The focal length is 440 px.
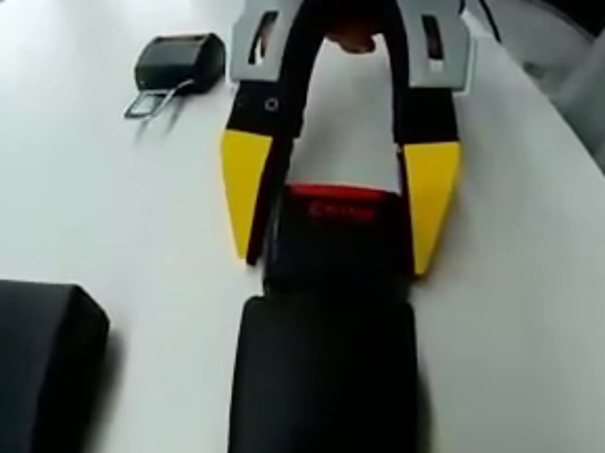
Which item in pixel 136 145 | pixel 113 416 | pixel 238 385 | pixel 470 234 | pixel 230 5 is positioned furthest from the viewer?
pixel 230 5

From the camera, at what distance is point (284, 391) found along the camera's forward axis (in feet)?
0.34

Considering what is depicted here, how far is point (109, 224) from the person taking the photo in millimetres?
187

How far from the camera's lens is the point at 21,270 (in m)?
0.17

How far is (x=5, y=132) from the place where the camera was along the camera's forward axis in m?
0.25

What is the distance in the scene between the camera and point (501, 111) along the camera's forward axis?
9.54 inches

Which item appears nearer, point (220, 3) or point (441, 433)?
point (441, 433)

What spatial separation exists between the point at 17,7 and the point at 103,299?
1.955ft

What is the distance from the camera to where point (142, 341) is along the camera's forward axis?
0.484 feet

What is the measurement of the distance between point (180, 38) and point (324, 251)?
186 mm

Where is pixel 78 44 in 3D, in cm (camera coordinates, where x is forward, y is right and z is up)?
(33.9, -20.2, 16.7)

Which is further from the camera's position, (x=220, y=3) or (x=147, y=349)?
(x=220, y=3)

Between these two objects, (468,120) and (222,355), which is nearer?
(222,355)

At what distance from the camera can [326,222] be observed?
0.15 m

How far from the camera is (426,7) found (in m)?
0.16

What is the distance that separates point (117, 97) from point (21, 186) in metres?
0.09

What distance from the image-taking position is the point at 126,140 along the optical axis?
9.01 inches

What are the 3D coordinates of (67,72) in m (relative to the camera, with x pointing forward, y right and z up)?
(0.300, -0.185, 0.125)

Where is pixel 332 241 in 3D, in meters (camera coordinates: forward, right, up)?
(0.147, 0.010, -0.005)

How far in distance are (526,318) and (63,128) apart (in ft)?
0.89

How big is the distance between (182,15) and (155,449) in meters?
0.36

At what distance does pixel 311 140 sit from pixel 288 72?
53mm

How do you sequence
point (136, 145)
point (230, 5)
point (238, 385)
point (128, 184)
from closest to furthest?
point (238, 385), point (128, 184), point (136, 145), point (230, 5)
